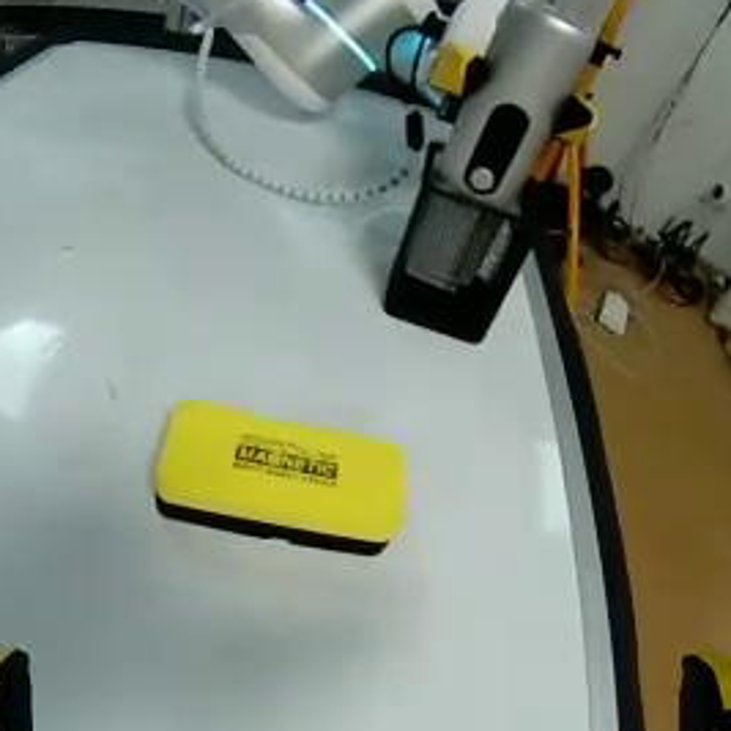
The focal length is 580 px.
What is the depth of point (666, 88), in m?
1.947
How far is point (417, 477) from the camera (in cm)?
29.8
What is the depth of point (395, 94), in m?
0.656
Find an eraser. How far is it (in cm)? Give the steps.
Location: (280, 472)
Endpoints: (157, 452), (406, 505)
Apparent size = sqrt((406 - 157)^2 + (505 - 452)^2) = 255 px
Physical size ≈ 11.5 cm
Distance from the camera = focal length * physical size / apparent size = 580 * 11.5 / 255 = 26.2 cm
